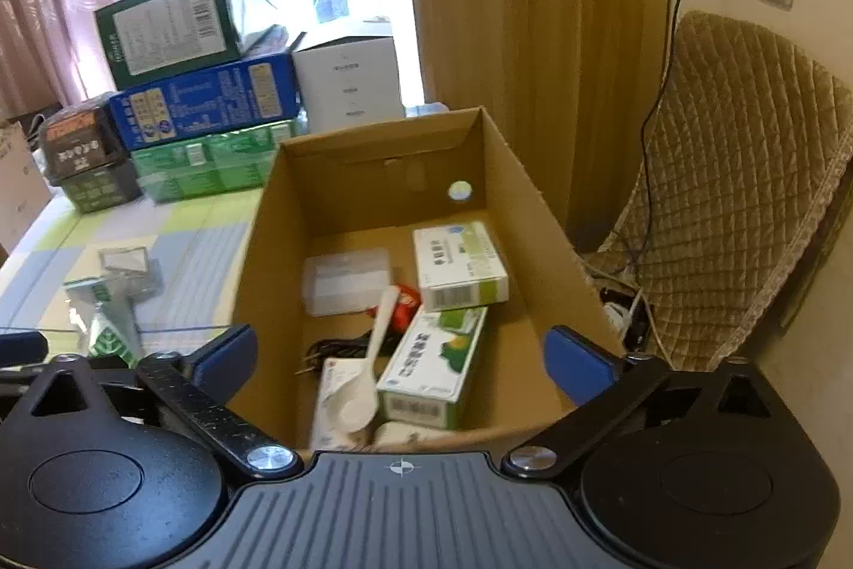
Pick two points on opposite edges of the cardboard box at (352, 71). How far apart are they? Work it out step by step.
True size ≈ 12.3 cm
Edge pixels: (299, 81), (396, 64)
Size in the image = √((396 − 299)² + (81 − 64)²) = 98 px
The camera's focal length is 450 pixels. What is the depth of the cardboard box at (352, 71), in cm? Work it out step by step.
Distance = focal length × true size ÷ size in the image = 450 × 12.3 ÷ 98 = 56.5 cm
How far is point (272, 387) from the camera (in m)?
0.284
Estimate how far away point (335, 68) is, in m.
0.527
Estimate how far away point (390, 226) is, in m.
0.495
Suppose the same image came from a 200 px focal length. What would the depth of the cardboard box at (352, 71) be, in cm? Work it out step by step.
Distance = focal length × true size ÷ size in the image = 200 × 12.3 ÷ 98 = 25.1 cm
